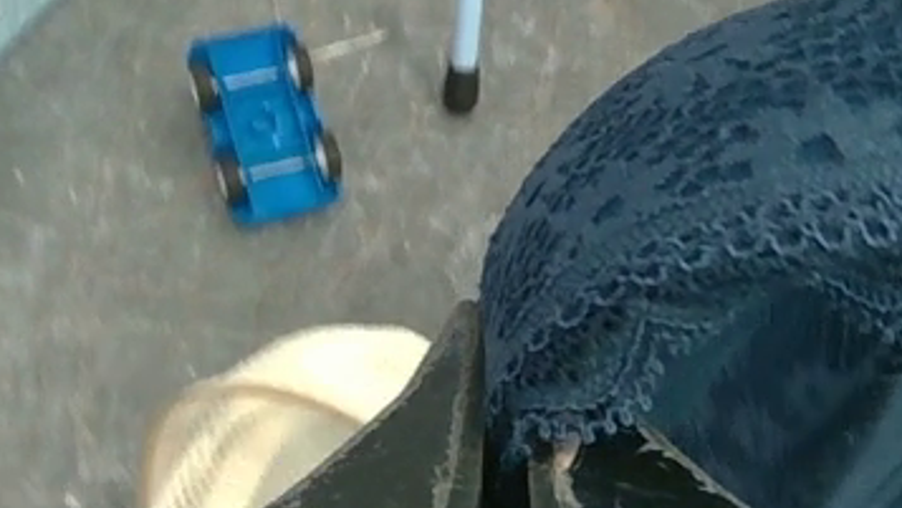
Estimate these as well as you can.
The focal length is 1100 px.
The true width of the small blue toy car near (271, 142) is 5.4cm.
